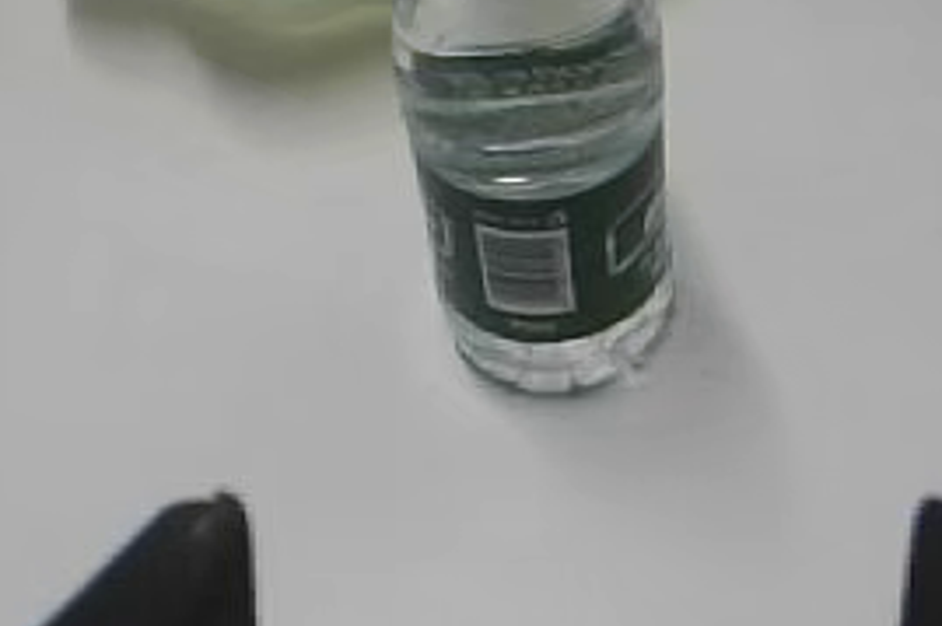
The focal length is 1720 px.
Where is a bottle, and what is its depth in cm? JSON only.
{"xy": [527, 57], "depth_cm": 33.9}
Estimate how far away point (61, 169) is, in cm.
49.4
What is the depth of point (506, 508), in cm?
40.6
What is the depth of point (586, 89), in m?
0.348
